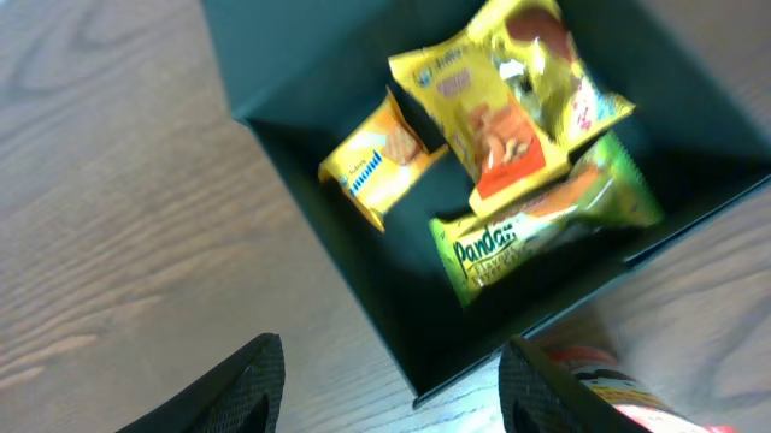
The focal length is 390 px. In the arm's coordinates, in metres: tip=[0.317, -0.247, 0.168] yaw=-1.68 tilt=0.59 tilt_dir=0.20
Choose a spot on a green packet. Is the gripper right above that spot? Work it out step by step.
Green packet: at (604, 197)
Where the gripper would land: (438, 293)
Gap right in the picture ≈ 0.096 m
Gap up in the picture ≈ 0.059 m
Picture right, in the arm's axes = (cos(yaw), sin(yaw)) = (cos(-1.68), sin(-1.68)) = (-0.109, -0.994)
Picture up, in the arm's axes = (-sin(yaw), cos(yaw)) = (0.994, -0.109)
Move = gap right × picture right + gap up × picture up = 0.096 × (-0.109, -0.994) + 0.059 × (0.994, -0.109) = (0.048, -0.102) m
Target = tip + move = (0.317, -0.247) + (0.048, -0.102) = (0.365, -0.349) m
Distance to move = √(0.048² + (-0.102)²) = 0.113 m
Lined up (within 0.02 m)? 0.113 ≥ 0.02, so no
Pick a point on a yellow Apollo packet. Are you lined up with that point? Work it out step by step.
Yellow Apollo packet: at (381, 160)
Where the gripper would land: (438, 293)
Gap right in the picture ≈ -0.034 m
Gap up in the picture ≈ 0.085 m
Picture right, in the arm's axes = (cos(yaw), sin(yaw)) = (cos(-1.68), sin(-1.68)) = (-0.109, -0.994)
Picture up, in the arm's axes = (-sin(yaw), cos(yaw)) = (0.994, -0.109)
Move = gap right × picture right + gap up × picture up = -0.034 × (-0.109, -0.994) + 0.085 × (0.994, -0.109) = (0.088, 0.025) m
Target = tip + move = (0.317, -0.247) + (0.088, 0.025) = (0.405, -0.222) m
Distance to move = √(0.088² + 0.025²) = 0.091 m
Lined up (within 0.02 m)? 0.091 ≥ 0.02, so no
